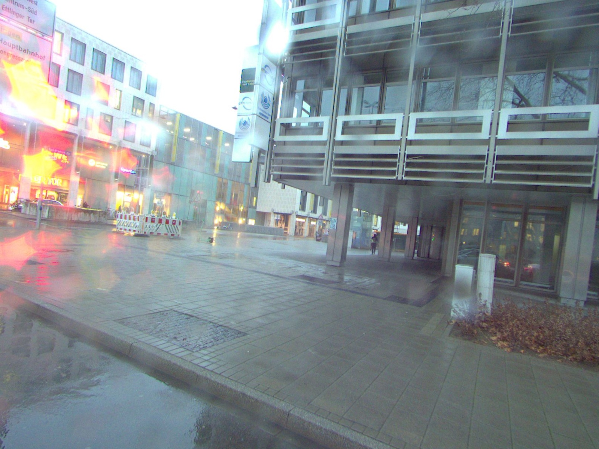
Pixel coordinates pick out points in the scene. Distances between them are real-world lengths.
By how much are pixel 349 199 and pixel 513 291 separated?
629 centimetres

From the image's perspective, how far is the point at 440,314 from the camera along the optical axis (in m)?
7.53

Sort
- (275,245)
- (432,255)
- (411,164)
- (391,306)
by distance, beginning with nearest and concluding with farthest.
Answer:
(391,306) < (411,164) < (275,245) < (432,255)

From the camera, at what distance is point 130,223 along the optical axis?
63.6ft

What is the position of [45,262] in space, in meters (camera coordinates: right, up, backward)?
(-5.85, -0.84, -8.36)

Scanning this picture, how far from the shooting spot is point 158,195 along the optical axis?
2171 centimetres

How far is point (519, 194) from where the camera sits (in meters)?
11.9

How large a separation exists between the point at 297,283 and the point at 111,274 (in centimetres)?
423

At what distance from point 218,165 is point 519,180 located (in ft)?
205

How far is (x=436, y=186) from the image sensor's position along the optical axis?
485 inches

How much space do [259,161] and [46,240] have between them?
8.54 m

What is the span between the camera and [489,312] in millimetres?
6793

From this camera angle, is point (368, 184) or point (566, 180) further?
point (368, 184)

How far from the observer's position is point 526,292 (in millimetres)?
12401

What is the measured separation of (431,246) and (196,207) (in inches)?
902

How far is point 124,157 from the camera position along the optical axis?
174ft

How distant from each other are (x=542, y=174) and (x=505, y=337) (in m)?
5.97

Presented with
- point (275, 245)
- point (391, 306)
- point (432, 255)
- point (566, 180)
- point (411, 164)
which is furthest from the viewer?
point (432, 255)

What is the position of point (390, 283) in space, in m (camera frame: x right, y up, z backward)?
(2.76, -1.73, -11.24)

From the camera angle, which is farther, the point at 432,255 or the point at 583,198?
the point at 432,255

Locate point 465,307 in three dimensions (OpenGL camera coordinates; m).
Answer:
(3.00, -1.45, -6.70)

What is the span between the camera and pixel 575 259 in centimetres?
1082

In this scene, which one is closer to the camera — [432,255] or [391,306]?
[391,306]
